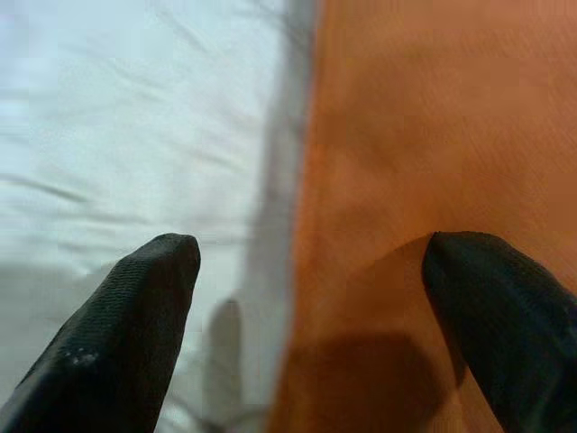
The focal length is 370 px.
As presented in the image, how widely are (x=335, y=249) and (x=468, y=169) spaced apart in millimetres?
45

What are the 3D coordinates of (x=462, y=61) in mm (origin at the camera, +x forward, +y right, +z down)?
(110, 52, -47)

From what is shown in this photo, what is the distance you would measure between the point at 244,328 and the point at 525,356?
3.25 inches

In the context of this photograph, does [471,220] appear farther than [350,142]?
No

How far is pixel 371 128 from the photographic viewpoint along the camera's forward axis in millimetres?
119

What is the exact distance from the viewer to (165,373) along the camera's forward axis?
7.7 cm

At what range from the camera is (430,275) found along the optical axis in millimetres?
95

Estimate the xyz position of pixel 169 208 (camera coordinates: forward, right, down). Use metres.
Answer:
(0.145, -0.048, -0.003)

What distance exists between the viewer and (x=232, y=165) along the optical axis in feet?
0.484

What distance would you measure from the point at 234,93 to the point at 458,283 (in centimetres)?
12.4

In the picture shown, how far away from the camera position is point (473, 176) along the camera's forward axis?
0.337 ft

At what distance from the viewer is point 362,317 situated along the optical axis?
0.103 m

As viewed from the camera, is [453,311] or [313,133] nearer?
[453,311]

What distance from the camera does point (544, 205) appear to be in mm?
95

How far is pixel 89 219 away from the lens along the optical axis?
0.140m

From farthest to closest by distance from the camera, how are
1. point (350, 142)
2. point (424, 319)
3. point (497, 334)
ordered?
point (350, 142)
point (424, 319)
point (497, 334)

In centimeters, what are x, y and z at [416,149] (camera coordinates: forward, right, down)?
(11.0, 3.8, -2.0)

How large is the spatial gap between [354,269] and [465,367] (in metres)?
0.038

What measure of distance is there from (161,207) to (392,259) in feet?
0.300

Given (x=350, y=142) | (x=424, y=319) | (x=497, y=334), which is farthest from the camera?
(x=350, y=142)

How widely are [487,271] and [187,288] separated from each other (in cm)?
7.1

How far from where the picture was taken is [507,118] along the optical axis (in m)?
0.103
